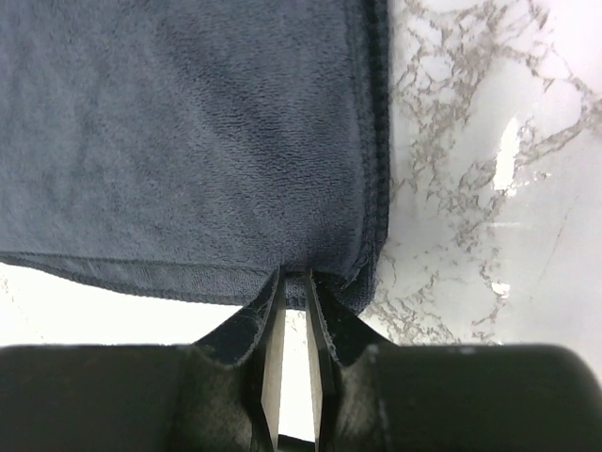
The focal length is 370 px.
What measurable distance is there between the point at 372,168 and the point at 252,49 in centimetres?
5.9

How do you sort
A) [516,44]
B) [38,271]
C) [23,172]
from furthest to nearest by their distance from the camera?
[38,271]
[23,172]
[516,44]

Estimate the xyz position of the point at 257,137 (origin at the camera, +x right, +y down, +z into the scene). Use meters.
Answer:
(-0.016, -0.034, 0.139)

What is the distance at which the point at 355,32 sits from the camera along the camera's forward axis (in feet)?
0.370

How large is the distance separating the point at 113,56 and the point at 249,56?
0.207 ft

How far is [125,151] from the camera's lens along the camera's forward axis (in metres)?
0.164

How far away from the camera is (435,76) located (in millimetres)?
109

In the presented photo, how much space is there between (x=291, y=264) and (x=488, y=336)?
0.080m

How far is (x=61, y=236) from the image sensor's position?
201 mm

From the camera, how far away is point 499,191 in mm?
115

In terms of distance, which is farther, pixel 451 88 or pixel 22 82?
pixel 22 82

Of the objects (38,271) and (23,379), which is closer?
(23,379)

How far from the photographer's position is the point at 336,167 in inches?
5.23

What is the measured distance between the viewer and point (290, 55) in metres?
0.124

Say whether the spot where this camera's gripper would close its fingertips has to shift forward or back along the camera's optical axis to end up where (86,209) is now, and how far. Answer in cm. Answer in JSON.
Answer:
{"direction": "forward", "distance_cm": 3.7}

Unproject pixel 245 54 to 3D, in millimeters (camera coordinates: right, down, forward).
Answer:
(-19, -61, 130)

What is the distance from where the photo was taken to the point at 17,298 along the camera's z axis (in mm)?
251

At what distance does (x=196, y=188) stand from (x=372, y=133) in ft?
0.257

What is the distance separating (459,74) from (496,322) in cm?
8.6

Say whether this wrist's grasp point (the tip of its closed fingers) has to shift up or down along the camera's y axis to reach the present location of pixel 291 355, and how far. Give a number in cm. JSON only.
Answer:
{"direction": "down", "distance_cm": 4.0}

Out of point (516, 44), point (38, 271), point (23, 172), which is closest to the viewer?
point (516, 44)

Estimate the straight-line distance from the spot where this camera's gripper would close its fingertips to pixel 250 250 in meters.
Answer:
0.024

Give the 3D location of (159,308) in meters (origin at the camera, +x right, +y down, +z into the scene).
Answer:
(-0.075, 0.044, 0.197)

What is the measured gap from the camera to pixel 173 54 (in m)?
0.138

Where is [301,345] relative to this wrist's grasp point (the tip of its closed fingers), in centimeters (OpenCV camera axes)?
(0.3, 3.4, 2.0)

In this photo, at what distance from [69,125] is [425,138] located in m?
0.160
